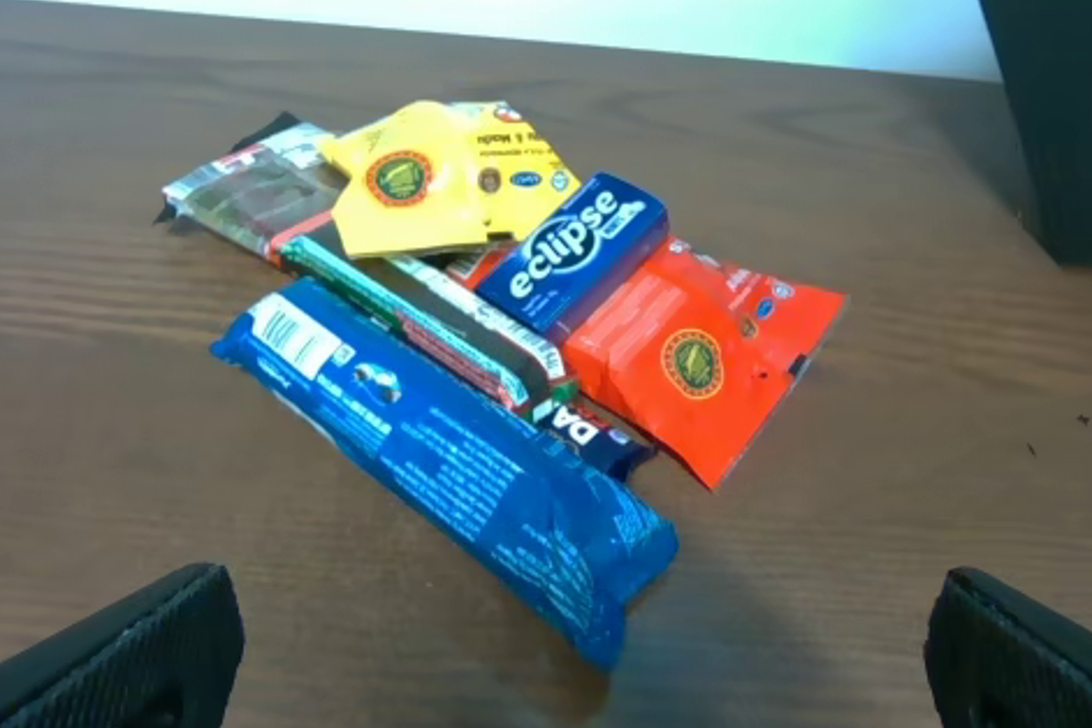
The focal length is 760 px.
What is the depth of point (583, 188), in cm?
31.7
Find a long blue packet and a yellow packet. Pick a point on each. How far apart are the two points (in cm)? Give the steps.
Long blue packet: pixel (534, 511), depth ≈ 22.8 cm
Yellow packet: pixel (450, 165), depth ≈ 31.2 cm
Offset across the image ≈ 13.0 cm
Depth offset = 31.2 − 22.8 = 8.4 cm
Total distance = √(offset across the image² + depth offset²) = √(13.0² + 8.4²) = 15.5 cm
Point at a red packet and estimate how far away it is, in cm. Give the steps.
Pixel: (689, 353)
Edge pixels: (629, 281), (783, 396)
Apparent size = √((783 − 629)² + (396 − 281)²) = 192 px
Real size ≈ 7.7 cm
Distance from the camera = focal length × real size ÷ apparent size = 760 × 7.7 ÷ 192 = 30.5 cm
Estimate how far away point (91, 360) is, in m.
0.302
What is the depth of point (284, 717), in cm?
21.2
